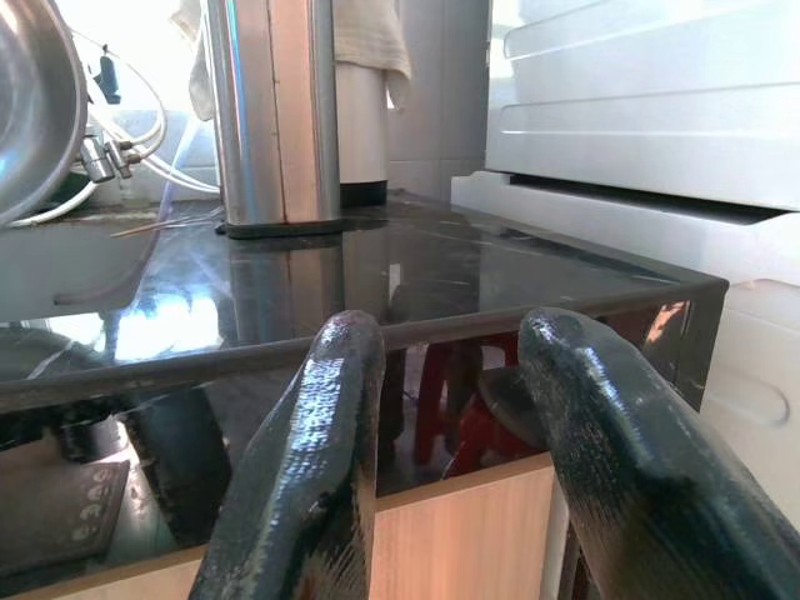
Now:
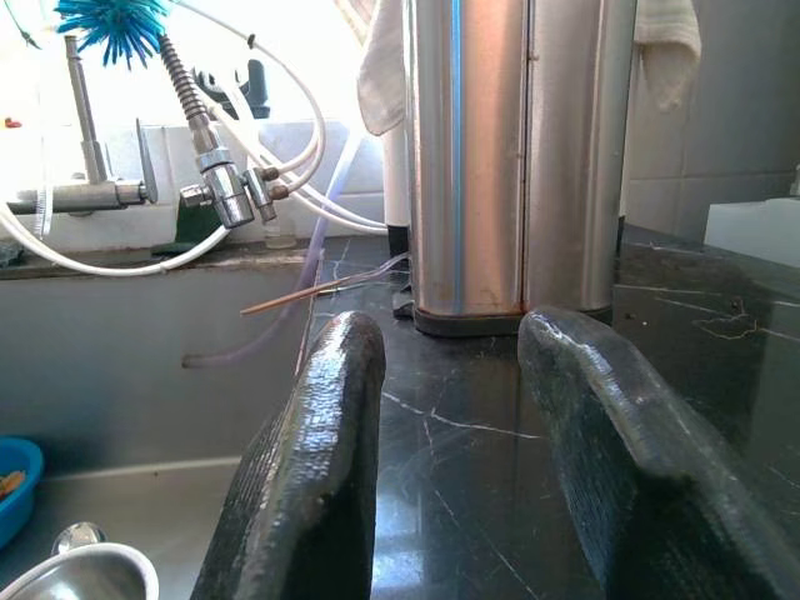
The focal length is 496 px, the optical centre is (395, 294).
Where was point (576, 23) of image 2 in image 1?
[300, 62]
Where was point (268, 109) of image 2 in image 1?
[119, 97]
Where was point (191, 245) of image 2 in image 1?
[59, 204]
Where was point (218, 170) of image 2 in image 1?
[85, 141]
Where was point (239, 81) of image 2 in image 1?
[92, 73]
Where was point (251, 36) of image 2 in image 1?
[105, 45]
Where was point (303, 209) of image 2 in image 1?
[154, 178]
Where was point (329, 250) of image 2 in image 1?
[177, 209]
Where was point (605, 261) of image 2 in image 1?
[336, 195]
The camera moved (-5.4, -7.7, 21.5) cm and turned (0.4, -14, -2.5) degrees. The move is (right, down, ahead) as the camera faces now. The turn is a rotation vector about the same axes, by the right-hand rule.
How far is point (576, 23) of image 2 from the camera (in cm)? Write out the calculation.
In image 1: (300, 62)
Lens distortion: small
Corrected for the turn = (300, 62) rotated by (-0.4, 14, 2.5) degrees = (432, 68)
Parallax in x = 432 - 576 = -144 px
Pixels from centre = 432 - 395 = 37 px
Depth = (focal length · move right - pixels from centre · move ahead) / parallax = (496 · (-5.4) - 37 · 21.5) / (-144) = (-2678.4 - 795.5) / (-144) = -3473.9 / (-144) = 24.1 cm
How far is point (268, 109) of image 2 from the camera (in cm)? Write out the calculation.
In image 1: (119, 97)
Lens distortion: small
Corrected for the turn = (119, 97) rotated by (-0.4, 14, 2.5) degrees = (269, 111)
Parallax in y = 111 - 109 = 2 px, too small to triangulate
Estimated depth ≈ 51.6 cm
